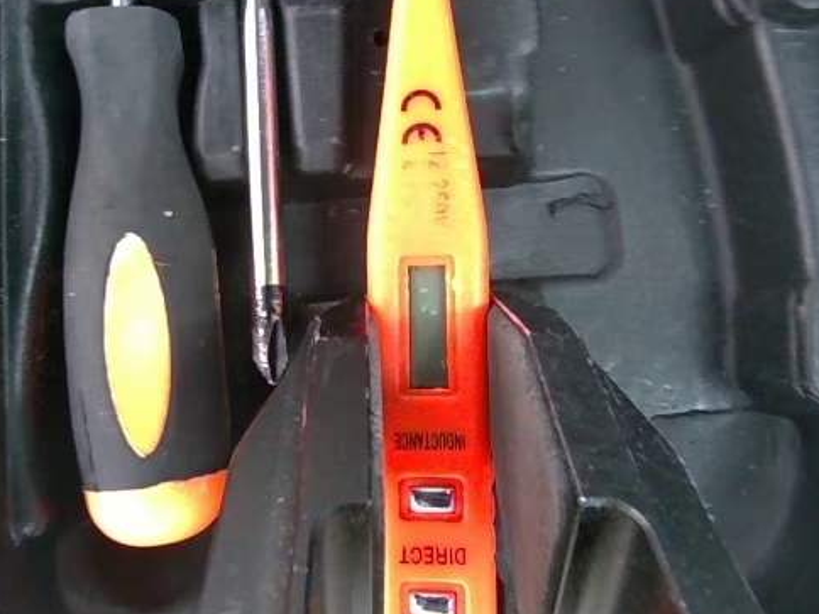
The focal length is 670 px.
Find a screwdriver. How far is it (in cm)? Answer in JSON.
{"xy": [142, 295], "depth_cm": 9.5}
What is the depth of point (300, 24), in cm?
10.7
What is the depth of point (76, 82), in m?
0.108
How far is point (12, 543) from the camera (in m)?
0.094
